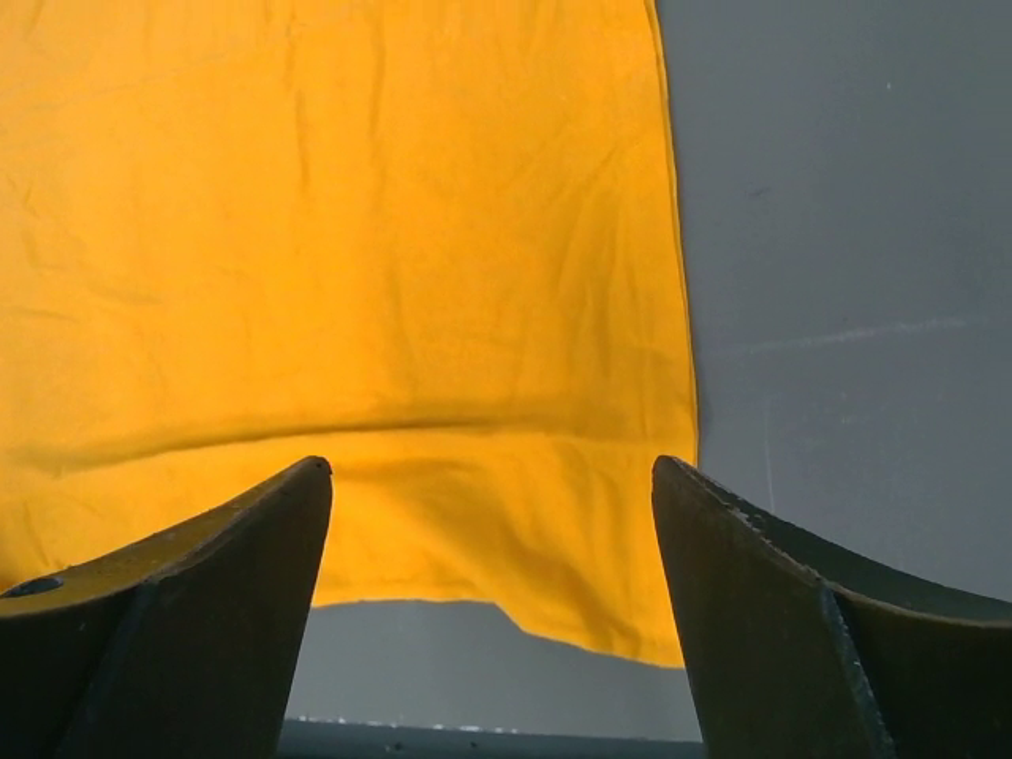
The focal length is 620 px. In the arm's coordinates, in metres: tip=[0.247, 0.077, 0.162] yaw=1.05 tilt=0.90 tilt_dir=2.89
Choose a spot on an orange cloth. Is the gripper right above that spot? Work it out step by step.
Orange cloth: at (359, 233)
Spot straight below the gripper: (596, 422)
Gap right in the image ≈ -0.123 m
Gap up in the image ≈ 0.094 m
Image right, in the arm's axes = (cos(yaw), sin(yaw)) = (cos(1.05), sin(1.05)) = (0.498, 0.867)
Image up, in the arm's axes = (-sin(yaw), cos(yaw)) = (-0.867, 0.498)
Move = gap right × image right + gap up × image up = -0.123 × (0.498, 0.867) + 0.094 × (-0.867, 0.498) = (-0.143, -0.060) m
Target = tip + move = (0.247, 0.077) + (-0.143, -0.060) = (0.104, 0.017) m
Distance to move = √((-0.143)² + (-0.060)²) = 0.155 m
Lined up (within 0.02 m)? 0.155 ≥ 0.02, so no
